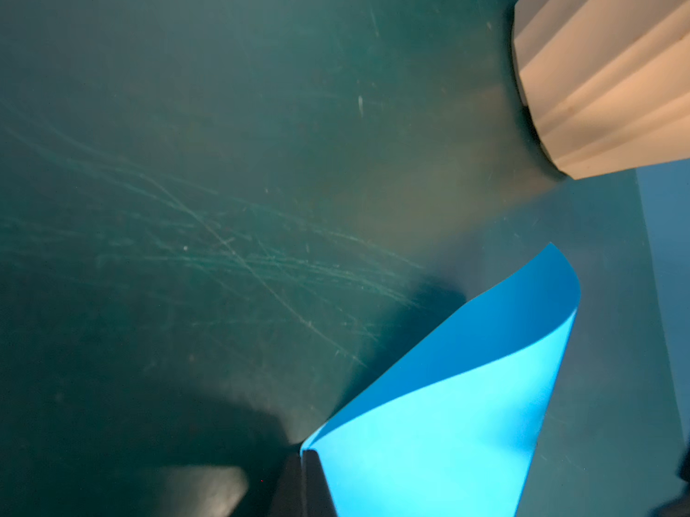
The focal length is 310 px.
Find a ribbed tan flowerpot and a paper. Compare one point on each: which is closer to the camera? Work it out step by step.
Ribbed tan flowerpot: at (632, 53), depth ≈ 17.2 cm
Paper: at (426, 448), depth ≈ 11.6 cm
Depths: 11.6 < 17.2
Closer: paper
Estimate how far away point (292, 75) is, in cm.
11.6
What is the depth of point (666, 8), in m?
0.158
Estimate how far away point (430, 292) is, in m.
0.145
